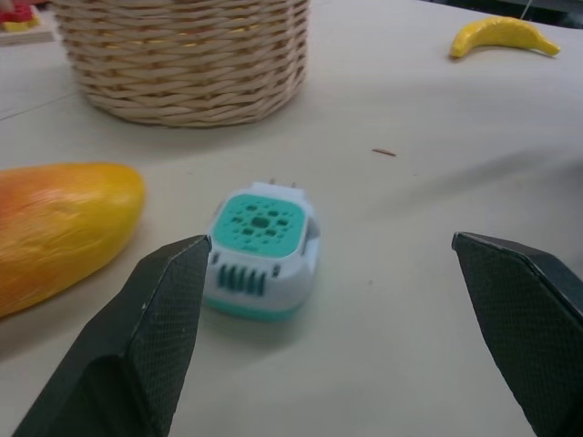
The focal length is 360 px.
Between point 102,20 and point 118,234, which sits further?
point 102,20

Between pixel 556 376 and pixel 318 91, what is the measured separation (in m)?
0.296

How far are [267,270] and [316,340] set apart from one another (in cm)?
3.3

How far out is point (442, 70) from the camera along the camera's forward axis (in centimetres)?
38.9

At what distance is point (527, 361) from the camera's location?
0.233ft

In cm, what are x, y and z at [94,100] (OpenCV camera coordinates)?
(-14.7, -8.9, 26.7)

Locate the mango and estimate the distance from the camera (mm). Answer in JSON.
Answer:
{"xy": [55, 232], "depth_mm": 135}

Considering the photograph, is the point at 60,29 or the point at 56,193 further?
the point at 60,29

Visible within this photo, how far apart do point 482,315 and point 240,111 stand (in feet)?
0.711

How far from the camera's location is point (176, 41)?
0.226 m

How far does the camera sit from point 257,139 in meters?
0.250

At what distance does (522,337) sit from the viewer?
0.239ft

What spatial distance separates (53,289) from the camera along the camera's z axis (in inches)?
5.49

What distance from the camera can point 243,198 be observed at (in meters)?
0.166

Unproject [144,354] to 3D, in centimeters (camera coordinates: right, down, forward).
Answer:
(-2.5, 2.3, 6.0)

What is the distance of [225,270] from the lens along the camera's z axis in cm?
13.7

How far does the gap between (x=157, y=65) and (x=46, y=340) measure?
0.589 ft

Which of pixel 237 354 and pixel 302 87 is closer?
pixel 237 354
